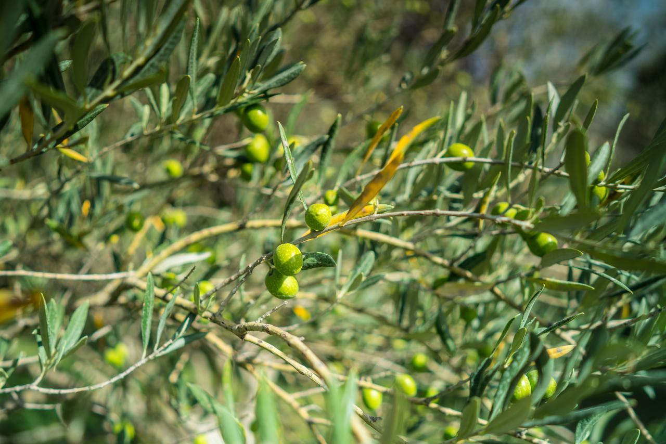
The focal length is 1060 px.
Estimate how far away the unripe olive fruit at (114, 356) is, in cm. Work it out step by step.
Endpoints: (118, 343), (118, 368)
Real size ≈ 2.1 cm
Size in pixels = 368 - 343 = 25 px
Distance = focal length · real size / size in pixels = 1060 · 2.1 / 25 = 89.0 cm
